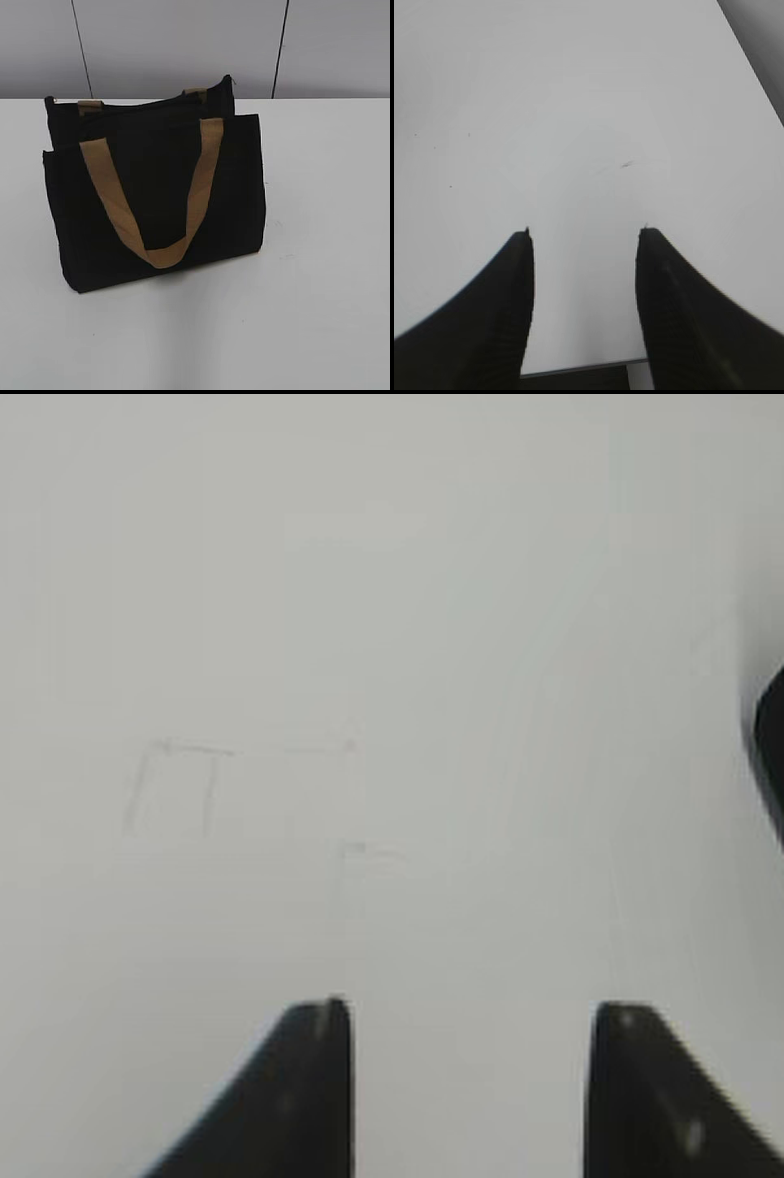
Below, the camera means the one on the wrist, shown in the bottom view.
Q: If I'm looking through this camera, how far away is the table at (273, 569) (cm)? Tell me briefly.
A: Roughly 50cm from the viewpoint.
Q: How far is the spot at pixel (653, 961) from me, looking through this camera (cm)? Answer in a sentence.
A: It's about 40cm away.
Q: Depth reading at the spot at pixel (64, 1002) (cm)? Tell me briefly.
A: 36cm or so.
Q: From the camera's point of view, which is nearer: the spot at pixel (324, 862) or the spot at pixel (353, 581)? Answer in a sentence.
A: That would be the spot at pixel (324, 862).
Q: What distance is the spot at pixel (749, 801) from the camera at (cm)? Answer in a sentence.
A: Its depth is about 46cm.
